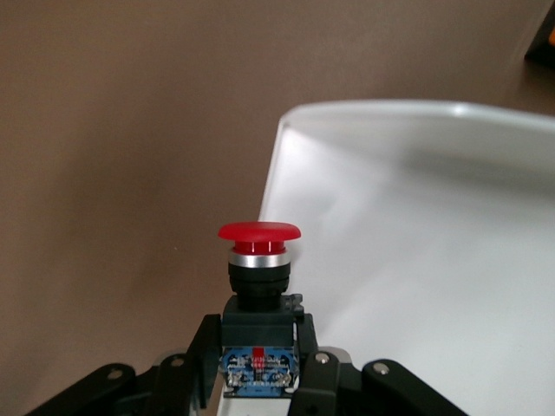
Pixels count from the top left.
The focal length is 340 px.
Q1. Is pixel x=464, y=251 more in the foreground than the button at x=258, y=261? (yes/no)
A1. No.

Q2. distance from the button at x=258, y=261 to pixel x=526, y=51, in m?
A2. Approximately 0.359 m.

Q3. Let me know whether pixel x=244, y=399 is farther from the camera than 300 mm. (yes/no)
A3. No.

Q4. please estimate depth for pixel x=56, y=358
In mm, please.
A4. Approximately 362 mm.

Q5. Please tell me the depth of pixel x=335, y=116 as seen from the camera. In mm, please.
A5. Approximately 328 mm.

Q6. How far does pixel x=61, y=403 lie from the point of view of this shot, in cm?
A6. Approximately 9.4 cm.

